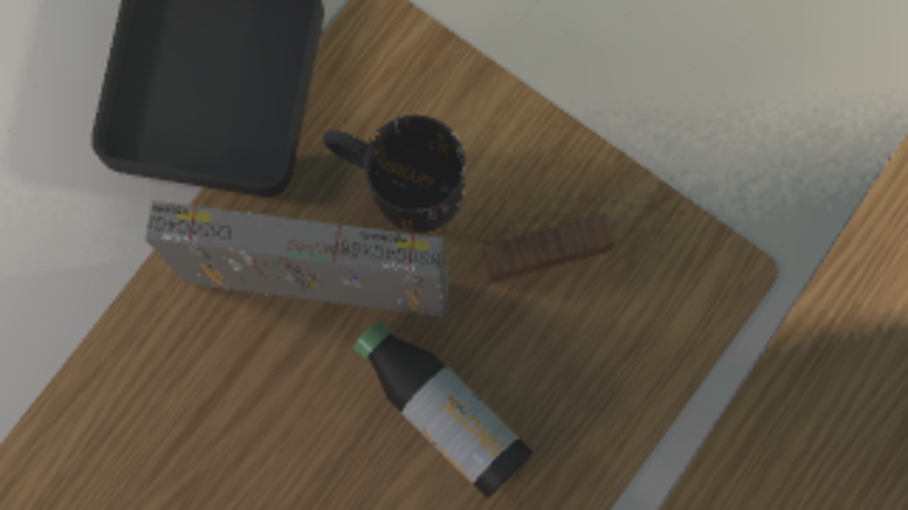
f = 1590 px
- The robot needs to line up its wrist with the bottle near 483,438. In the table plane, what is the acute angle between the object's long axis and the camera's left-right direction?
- 45°
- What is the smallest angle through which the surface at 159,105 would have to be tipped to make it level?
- 0°
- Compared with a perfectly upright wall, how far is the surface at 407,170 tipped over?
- 89°
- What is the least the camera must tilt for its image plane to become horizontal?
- 13°
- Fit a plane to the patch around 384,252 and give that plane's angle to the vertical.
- 89°
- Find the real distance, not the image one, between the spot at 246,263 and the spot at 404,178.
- 6.8 inches
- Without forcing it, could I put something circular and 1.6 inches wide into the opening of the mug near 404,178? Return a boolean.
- true
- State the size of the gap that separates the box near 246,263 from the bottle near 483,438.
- 0.5 inches
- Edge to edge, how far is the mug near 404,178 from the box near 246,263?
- 1.3 inches
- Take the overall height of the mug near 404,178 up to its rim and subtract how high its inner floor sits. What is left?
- 2.7 inches
